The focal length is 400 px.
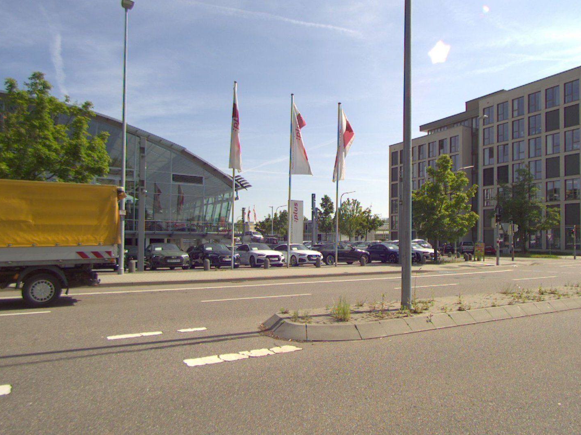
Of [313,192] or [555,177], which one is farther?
[555,177]

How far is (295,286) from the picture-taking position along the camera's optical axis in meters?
12.2

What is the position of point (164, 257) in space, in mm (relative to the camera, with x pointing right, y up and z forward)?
(-6057, -1868, 19455)

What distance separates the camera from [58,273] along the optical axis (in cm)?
895

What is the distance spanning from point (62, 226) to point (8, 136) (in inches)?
343

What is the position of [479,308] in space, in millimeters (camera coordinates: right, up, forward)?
(3349, -1540, 7012)

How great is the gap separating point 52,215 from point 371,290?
771 cm

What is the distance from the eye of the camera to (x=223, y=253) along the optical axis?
20.8 meters

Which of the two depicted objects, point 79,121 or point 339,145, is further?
point 339,145

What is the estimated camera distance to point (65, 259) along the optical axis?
338 inches

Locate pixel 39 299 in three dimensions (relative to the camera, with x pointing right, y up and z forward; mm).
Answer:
(-5654, -1790, 9122)

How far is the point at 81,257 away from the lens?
344 inches

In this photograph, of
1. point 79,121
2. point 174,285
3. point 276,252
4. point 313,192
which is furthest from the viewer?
point 313,192

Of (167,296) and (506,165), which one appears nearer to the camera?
(167,296)

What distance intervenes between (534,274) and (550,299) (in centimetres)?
859

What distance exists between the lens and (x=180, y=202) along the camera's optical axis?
5416 cm

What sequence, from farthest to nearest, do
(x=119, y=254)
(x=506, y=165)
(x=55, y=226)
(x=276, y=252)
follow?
1. (x=506, y=165)
2. (x=276, y=252)
3. (x=119, y=254)
4. (x=55, y=226)

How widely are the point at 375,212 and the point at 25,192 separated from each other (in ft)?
166

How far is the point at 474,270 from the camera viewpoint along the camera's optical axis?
715 inches

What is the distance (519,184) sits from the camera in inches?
2153

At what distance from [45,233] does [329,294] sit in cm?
633

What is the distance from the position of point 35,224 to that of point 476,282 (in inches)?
479

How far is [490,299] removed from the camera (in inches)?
302
